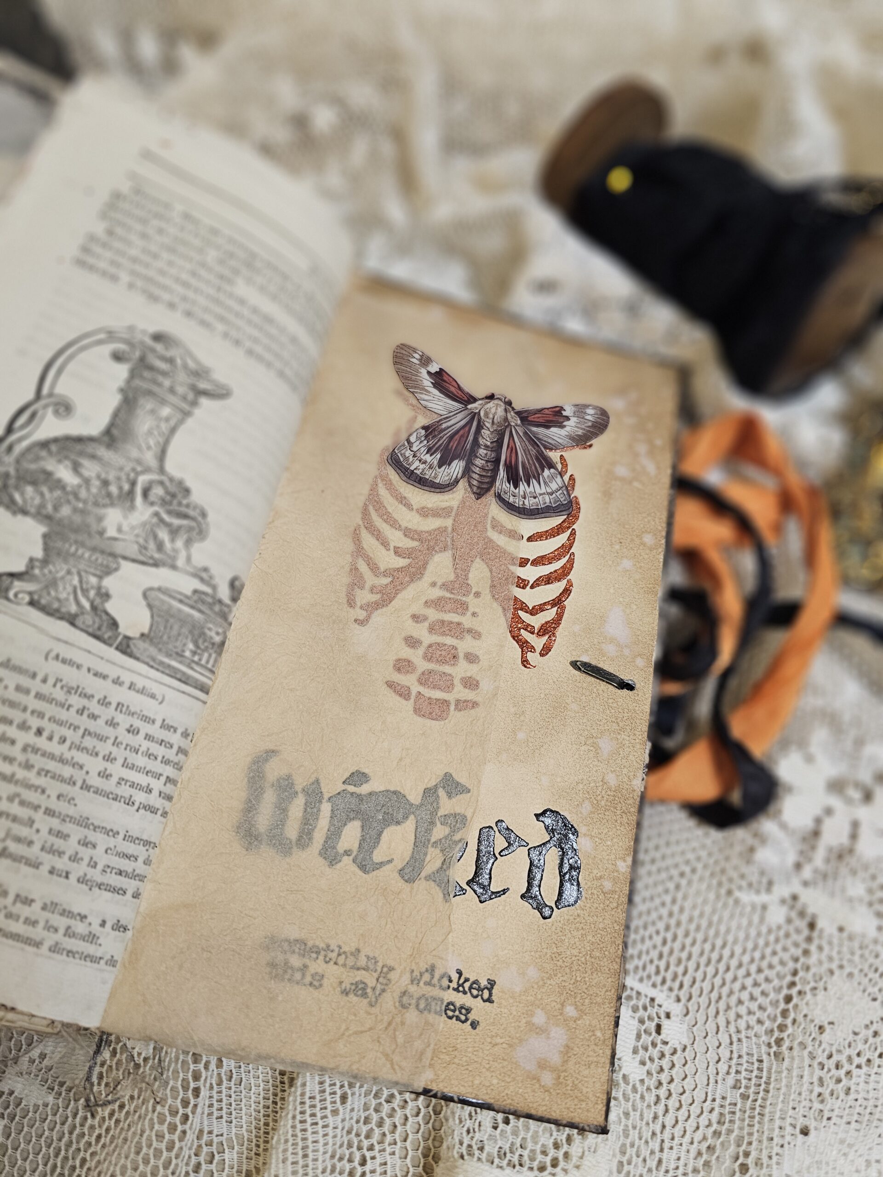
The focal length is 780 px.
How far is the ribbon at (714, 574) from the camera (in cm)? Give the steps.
Edge pixels: (751, 413), (709, 804)
Real size: about 9.3 cm
Apparent size = sqrt((751 - 709)^2 + (804 - 413)^2) = 393 px
Distance from the camera = focal length * real size / apparent size = 780 * 9.3 / 393 = 18.5 cm
